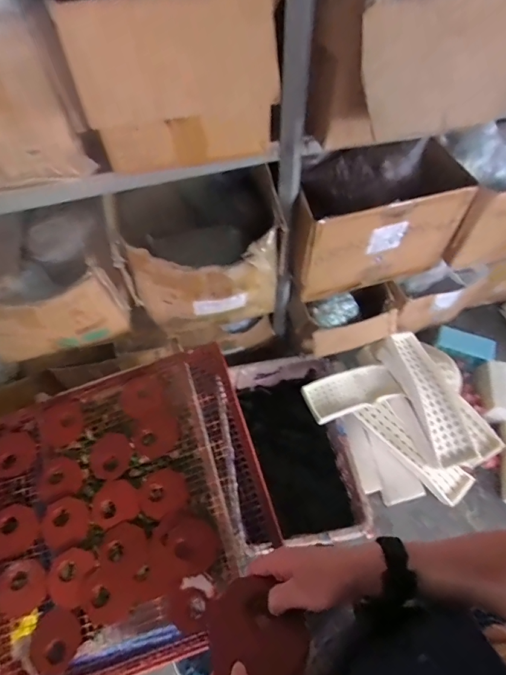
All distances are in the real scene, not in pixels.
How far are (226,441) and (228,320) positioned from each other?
37.0cm

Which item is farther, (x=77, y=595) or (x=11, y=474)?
(x=11, y=474)

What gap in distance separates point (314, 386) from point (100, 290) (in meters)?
0.77

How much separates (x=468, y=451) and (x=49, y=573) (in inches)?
47.28

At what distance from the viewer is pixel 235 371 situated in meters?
1.43

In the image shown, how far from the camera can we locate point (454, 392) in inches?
52.89

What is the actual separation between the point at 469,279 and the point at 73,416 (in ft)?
4.50

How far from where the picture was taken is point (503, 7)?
0.84 meters

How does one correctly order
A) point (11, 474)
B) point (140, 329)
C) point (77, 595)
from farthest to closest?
point (140, 329)
point (11, 474)
point (77, 595)

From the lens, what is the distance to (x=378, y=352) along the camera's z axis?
4.553ft

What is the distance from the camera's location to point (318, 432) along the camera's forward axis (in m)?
1.51

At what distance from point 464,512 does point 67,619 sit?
132.9cm

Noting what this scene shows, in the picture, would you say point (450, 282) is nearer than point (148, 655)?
No

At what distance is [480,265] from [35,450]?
1.48 m

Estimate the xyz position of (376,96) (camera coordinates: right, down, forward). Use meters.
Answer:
(0.422, -0.824, 1.299)

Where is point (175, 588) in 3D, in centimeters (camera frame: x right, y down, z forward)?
(-15.5, 50.3, 76.1)

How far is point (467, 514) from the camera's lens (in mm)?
1382

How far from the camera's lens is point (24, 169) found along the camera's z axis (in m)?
0.76

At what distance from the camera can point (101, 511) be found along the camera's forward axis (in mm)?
848

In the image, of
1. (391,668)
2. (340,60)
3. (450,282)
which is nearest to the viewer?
(391,668)

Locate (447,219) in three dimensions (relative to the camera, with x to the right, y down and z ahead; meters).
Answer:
(0.536, -0.325, 1.047)

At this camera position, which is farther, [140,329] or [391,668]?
[140,329]

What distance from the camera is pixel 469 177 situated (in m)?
1.01
